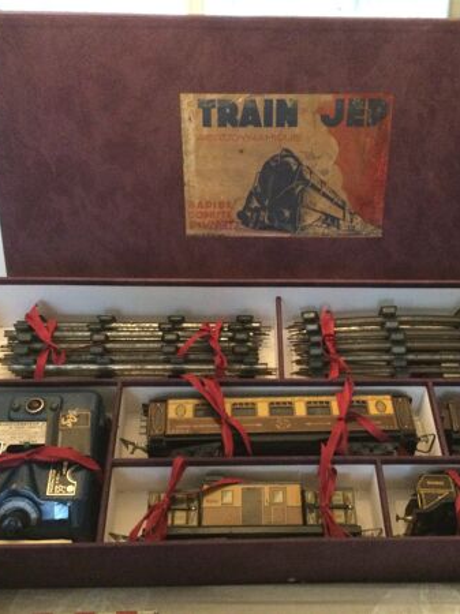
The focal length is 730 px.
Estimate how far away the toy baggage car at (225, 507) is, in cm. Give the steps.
Edge pixels: (105, 504), (380, 500)
Real size ≈ 25.3 cm
Size in pixels = √((380 − 105)² + (504 − 500)²) = 275 px
Depth = focal length × real size ÷ size in pixels = 730 × 25.3 ÷ 275 = 67.2 cm
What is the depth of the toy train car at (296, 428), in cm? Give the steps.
Edge pixels: (145, 428), (415, 423)
Real size ≈ 32.8 cm
Size in pixels = √((415 − 145)² + (428 − 423)²) = 270 px
Depth = focal length × real size ÷ size in pixels = 730 × 32.8 ÷ 270 = 88.7 cm
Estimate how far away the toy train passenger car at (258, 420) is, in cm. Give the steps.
Edge pixels: (119, 438), (434, 438)
Real size ≈ 35.5 cm
Size in pixels = 434 − 119 = 315 px
Depth = focal length × real size ÷ size in pixels = 730 × 35.5 ÷ 315 = 82.3 cm
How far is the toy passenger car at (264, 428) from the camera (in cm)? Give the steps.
Edge pixels: (145, 426), (414, 423)
Real size ≈ 32.7 cm
Size in pixels = √((414 − 145)² + (426 − 423)²) = 269 px
Depth = focal length × real size ÷ size in pixels = 730 × 32.7 ÷ 269 = 88.7 cm
